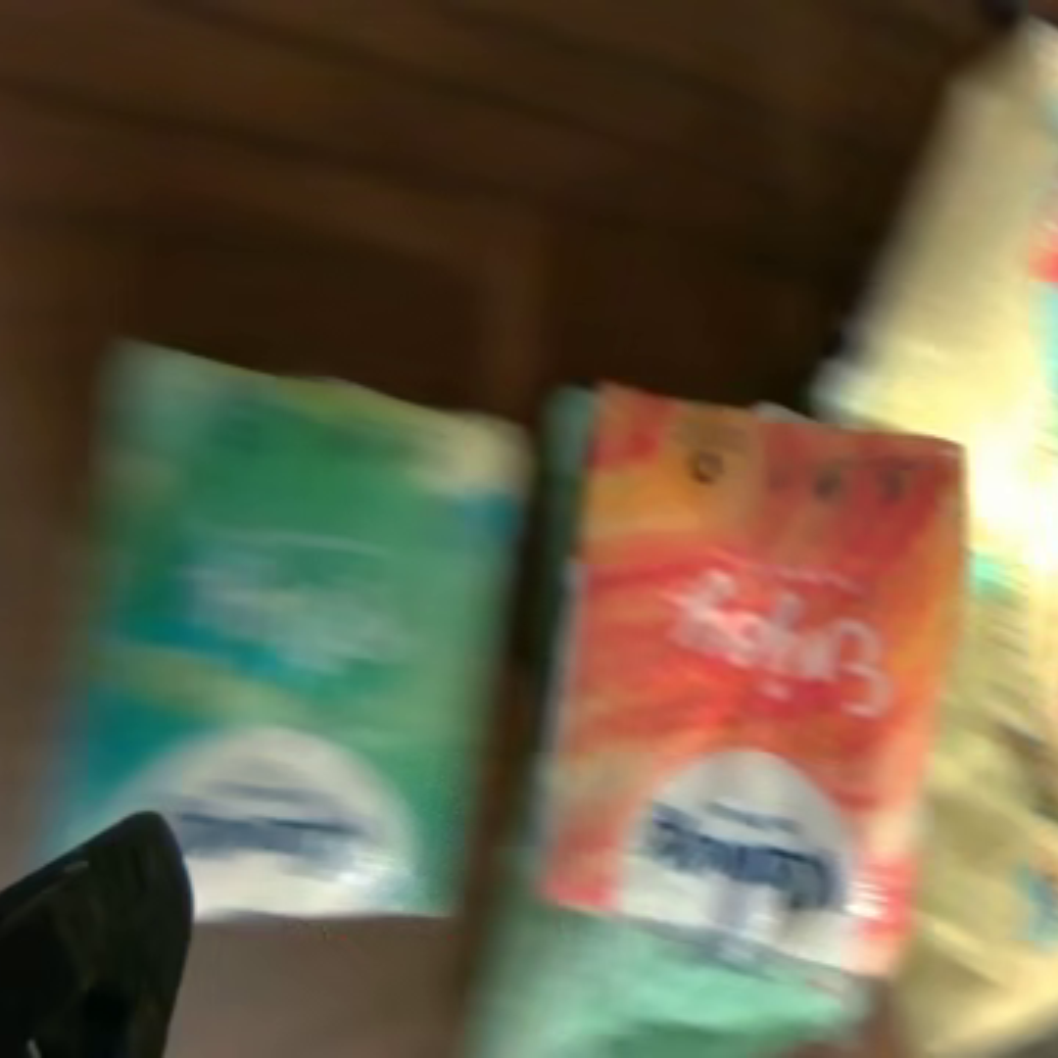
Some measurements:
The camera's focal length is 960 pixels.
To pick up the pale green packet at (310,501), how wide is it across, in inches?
2.2 in
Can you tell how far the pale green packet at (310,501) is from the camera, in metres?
0.128 m
